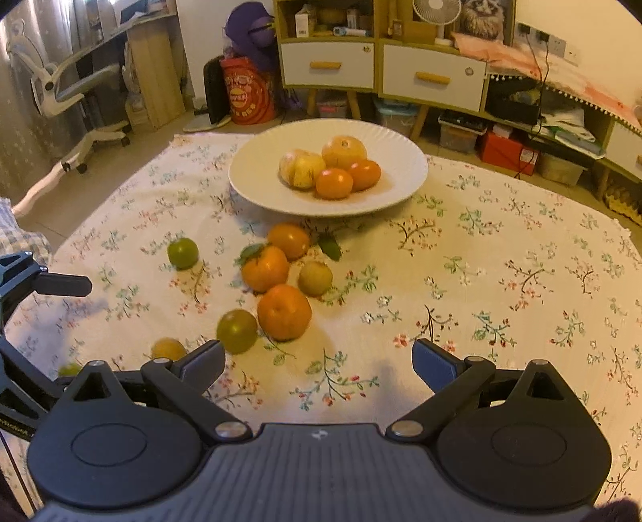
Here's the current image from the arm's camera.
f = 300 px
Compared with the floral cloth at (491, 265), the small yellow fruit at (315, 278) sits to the left in the photo.
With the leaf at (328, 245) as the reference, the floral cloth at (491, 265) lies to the right in the picture.
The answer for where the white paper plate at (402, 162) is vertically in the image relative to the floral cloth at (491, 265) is up.
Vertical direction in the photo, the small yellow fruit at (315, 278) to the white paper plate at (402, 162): up.
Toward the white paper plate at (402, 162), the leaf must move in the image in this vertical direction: up.
